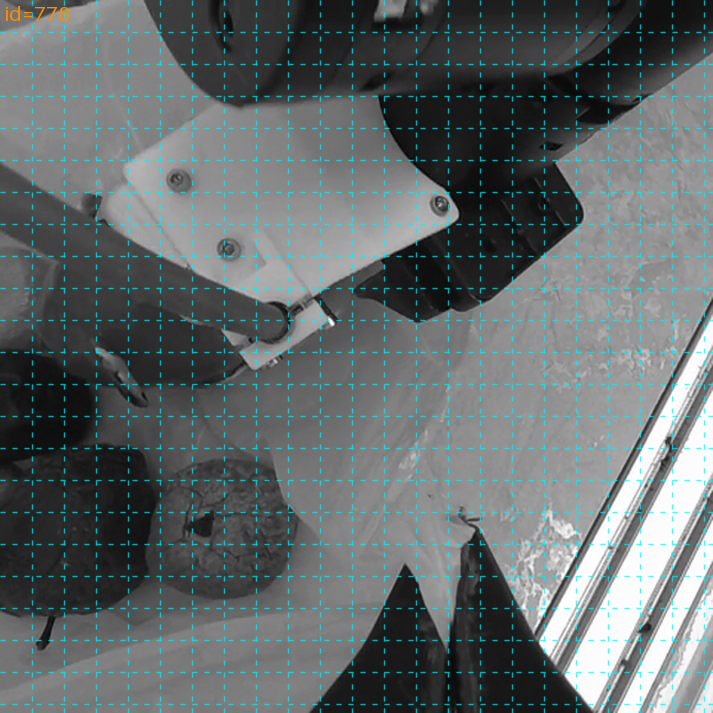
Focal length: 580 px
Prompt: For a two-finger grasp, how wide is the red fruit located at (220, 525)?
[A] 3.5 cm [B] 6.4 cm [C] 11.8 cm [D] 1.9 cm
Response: B

